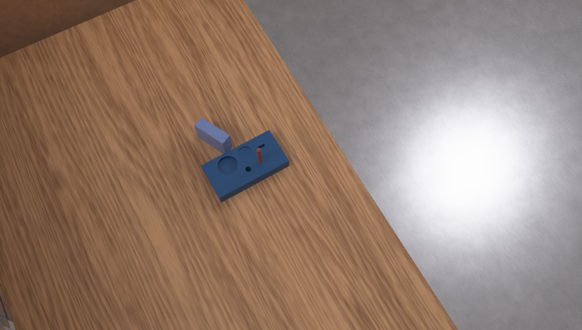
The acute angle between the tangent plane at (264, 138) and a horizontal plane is 0 degrees.
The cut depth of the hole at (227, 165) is 0.01 m.
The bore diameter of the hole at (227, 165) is 0.04 m.
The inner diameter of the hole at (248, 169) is 0.01 m.
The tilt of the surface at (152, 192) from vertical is 90 degrees.
